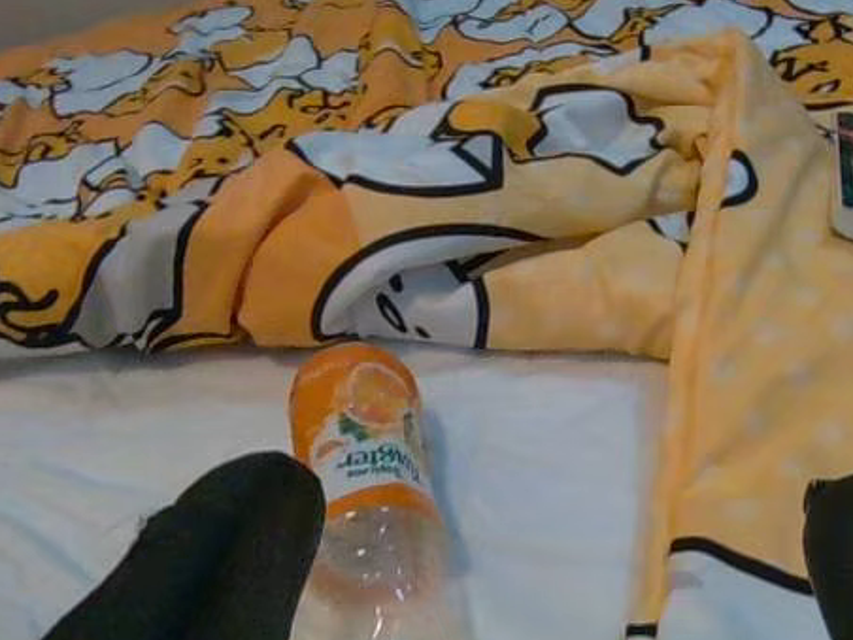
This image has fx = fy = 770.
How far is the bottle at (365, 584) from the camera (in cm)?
27.4
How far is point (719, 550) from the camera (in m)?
0.259
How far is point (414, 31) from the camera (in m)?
0.729
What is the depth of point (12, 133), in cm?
69.4
